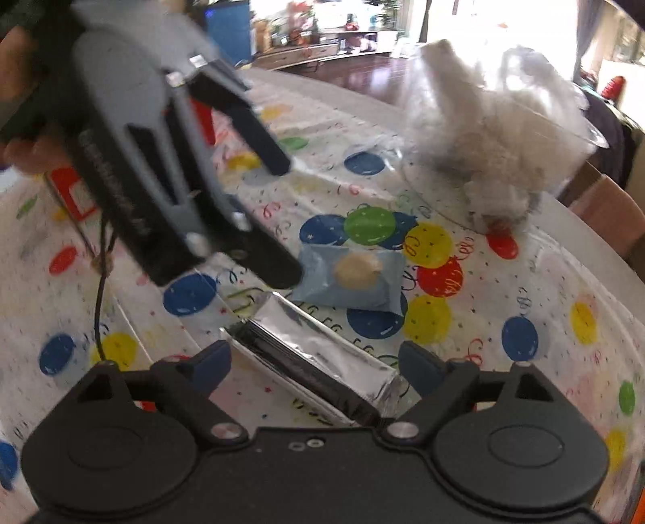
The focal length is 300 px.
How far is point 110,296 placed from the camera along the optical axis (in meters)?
0.212

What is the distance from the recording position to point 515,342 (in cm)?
20.2

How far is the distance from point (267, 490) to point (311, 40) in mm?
3336

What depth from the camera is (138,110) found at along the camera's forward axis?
64mm

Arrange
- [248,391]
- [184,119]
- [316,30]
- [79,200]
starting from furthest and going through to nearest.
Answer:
[316,30] → [79,200] → [248,391] → [184,119]

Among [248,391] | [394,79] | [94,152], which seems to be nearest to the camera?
[94,152]

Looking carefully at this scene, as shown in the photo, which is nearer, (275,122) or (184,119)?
(184,119)

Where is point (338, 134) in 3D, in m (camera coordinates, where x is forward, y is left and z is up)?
(0.370, -0.030, 0.189)

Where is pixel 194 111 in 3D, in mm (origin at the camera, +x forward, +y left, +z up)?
(296, 144, 194)

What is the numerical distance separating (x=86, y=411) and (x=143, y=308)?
0.582ft

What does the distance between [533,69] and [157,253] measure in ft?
0.970

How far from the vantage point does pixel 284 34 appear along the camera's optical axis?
87.92 inches

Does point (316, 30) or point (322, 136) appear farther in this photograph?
point (316, 30)

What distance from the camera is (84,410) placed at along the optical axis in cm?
5.0

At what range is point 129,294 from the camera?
0.702ft

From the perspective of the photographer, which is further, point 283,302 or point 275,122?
point 275,122

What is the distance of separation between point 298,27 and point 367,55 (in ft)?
4.247

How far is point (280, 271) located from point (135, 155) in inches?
3.04

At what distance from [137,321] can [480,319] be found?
27.1 centimetres

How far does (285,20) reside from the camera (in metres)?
2.187

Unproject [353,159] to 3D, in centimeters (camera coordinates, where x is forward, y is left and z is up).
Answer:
(33.4, -4.4, 13.7)

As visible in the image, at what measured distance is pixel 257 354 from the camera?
0.578 ft

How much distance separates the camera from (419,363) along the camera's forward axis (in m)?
0.106
